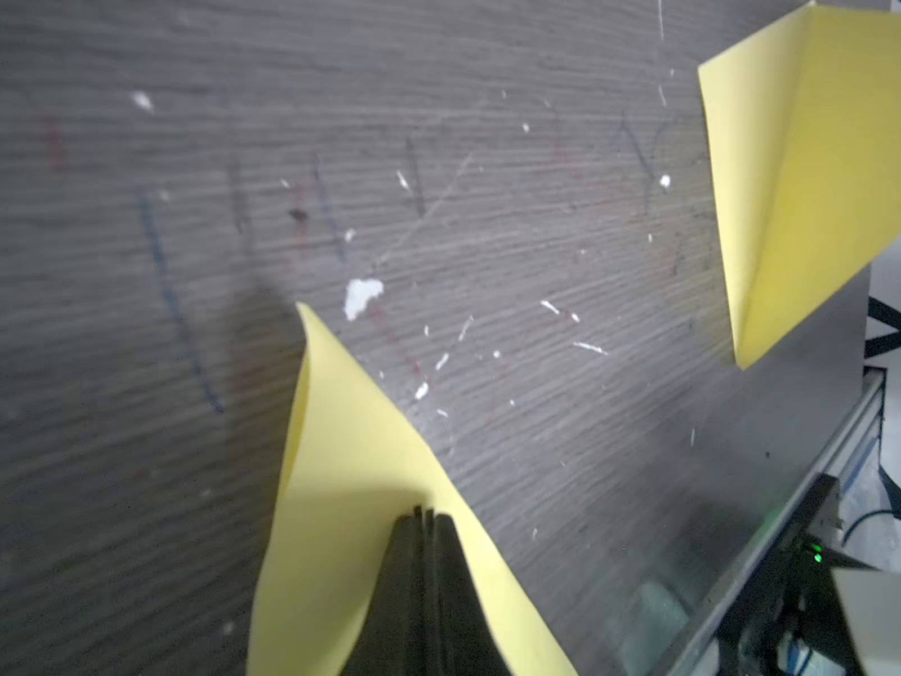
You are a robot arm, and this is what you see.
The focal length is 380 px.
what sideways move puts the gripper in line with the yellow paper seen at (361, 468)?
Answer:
left 1 centimetre
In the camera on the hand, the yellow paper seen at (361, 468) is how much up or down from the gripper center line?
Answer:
up 2 centimetres
